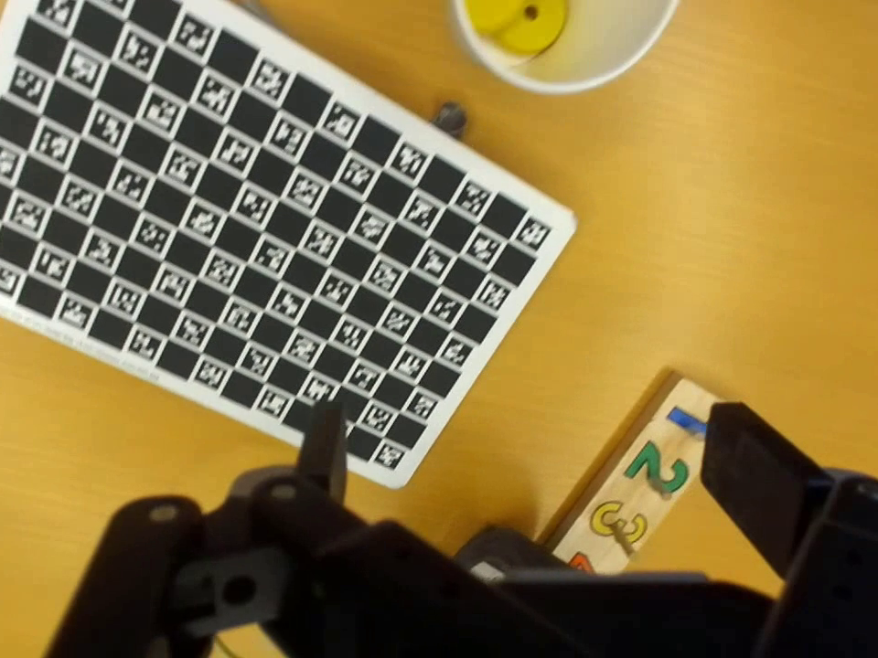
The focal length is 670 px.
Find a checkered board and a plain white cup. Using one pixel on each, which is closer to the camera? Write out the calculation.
Checkered board: at (209, 213), depth ≈ 35.6 cm
Plain white cup: at (612, 30), depth ≈ 29.4 cm
Comparison: 29.4 < 35.6
Answer: plain white cup
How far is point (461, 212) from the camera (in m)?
0.363
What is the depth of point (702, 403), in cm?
42.3
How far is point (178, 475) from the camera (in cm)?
41.8
